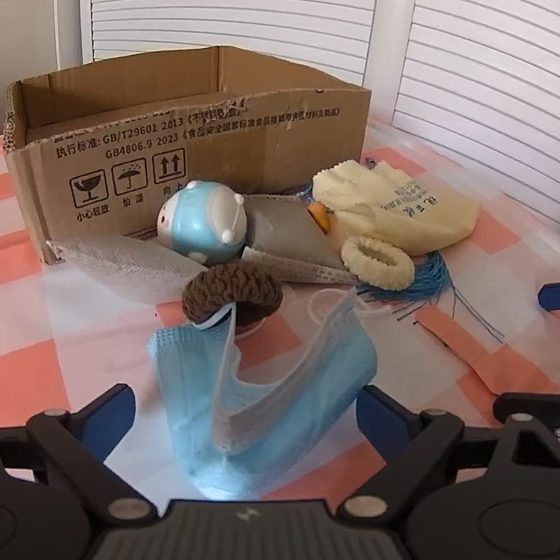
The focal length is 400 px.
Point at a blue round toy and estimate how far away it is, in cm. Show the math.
Position in the image: (198, 224)
Opposite edges: (157, 222), (246, 222)
Apparent size = 246 - 157 = 89 px
True size ≈ 4.7 cm
Distance = focal length · true size / apparent size = 400 · 4.7 / 89 = 21.1 cm
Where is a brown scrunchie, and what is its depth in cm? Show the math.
Position in the image: (231, 289)
Opposite edges: (183, 294), (282, 294)
Apparent size = 282 - 183 = 99 px
True size ≈ 4.1 cm
Distance = focal length · true size / apparent size = 400 · 4.1 / 99 = 16.6 cm
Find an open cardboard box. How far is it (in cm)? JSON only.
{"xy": [198, 138], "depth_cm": 21.7}
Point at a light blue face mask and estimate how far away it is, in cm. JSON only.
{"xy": [263, 397], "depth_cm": 11.1}
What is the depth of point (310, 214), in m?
0.260
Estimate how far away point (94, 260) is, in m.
0.162
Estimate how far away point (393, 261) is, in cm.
22.4
